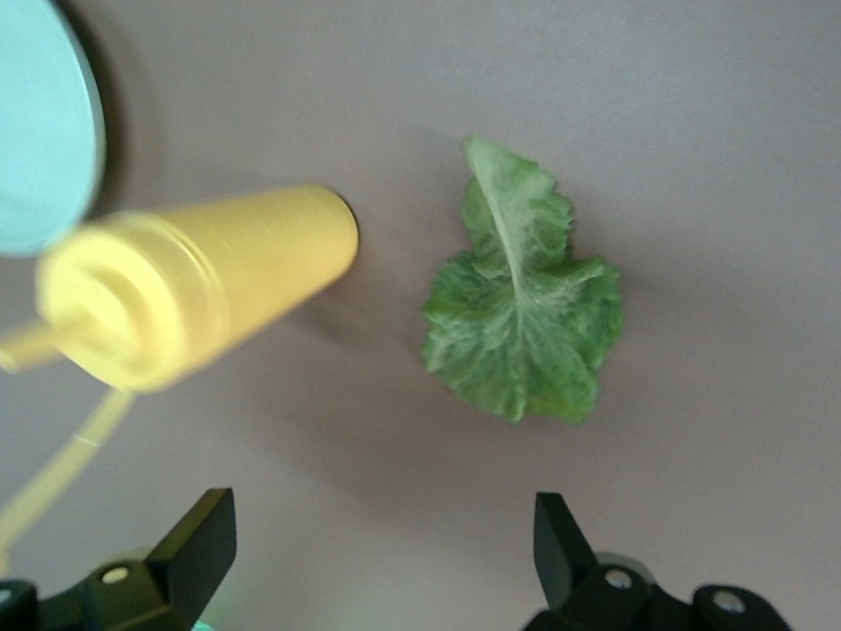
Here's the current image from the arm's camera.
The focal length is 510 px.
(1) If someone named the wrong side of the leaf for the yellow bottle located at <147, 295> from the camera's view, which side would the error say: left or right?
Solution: right
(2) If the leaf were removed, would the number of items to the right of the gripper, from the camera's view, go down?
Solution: yes
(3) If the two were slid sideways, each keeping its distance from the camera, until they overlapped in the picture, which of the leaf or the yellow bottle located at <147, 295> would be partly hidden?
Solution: the leaf
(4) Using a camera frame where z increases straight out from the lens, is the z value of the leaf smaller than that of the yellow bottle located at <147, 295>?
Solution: no
